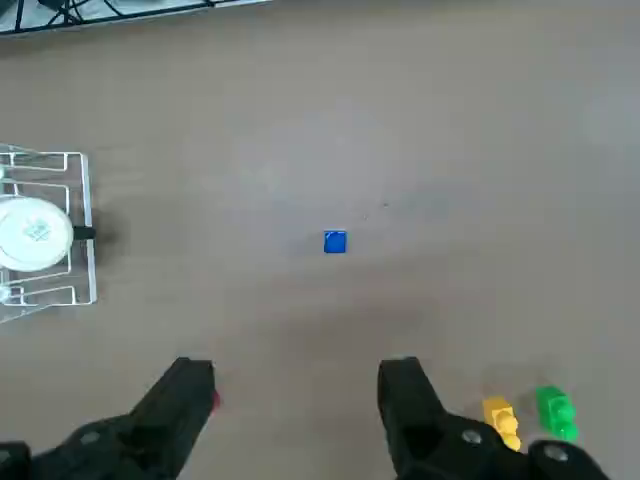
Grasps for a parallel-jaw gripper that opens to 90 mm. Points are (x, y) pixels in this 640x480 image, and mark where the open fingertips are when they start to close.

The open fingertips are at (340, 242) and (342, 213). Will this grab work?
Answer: No

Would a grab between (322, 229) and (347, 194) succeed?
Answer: No

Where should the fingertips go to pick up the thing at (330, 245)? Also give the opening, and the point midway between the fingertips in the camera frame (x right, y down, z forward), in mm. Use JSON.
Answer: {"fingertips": [[317, 241], [351, 241]], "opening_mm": 50, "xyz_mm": [17, -4, 570]}

